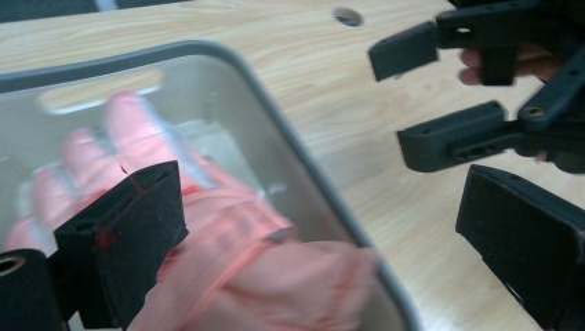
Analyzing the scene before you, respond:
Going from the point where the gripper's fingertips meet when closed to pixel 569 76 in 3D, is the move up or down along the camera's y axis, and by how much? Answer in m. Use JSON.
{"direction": "up", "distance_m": 0.042}

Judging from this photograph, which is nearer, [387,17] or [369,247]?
[369,247]

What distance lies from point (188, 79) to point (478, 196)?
234 mm

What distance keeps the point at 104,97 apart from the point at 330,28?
0.328 metres

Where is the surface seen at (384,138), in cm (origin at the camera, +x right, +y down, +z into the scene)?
(10.6, -3.2, 34.7)

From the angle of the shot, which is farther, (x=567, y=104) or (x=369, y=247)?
(x=369, y=247)

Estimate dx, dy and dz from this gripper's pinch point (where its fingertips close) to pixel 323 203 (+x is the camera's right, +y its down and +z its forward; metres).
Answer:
(0.011, 0.017, 0.083)

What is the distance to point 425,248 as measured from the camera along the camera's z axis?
0.937ft

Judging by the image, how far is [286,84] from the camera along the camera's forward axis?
358 mm

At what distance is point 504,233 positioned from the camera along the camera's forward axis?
76mm

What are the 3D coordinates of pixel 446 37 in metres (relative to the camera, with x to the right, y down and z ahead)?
(0.093, -0.078, 0.181)

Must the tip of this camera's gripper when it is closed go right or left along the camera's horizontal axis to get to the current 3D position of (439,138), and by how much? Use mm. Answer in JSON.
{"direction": "right", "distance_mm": 50}

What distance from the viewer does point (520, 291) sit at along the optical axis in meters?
0.072

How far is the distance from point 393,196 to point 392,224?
3.1 centimetres

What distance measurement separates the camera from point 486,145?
12.0cm

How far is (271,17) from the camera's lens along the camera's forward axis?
0.422 m

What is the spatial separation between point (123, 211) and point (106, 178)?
6.08 inches

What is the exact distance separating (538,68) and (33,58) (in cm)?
42.5

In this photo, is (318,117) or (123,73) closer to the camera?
(123,73)

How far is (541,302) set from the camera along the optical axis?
67mm

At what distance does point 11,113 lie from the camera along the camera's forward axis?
19.5 cm

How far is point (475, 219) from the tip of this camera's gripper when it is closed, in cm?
5.2

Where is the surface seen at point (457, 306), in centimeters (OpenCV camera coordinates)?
(14.6, 12.5, 26.3)

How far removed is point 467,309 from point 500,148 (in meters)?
0.208

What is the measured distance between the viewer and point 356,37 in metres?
0.441

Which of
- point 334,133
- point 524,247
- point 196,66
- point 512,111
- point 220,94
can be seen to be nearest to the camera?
point 524,247

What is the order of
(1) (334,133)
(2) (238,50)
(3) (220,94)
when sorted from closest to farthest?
(3) (220,94) < (1) (334,133) < (2) (238,50)
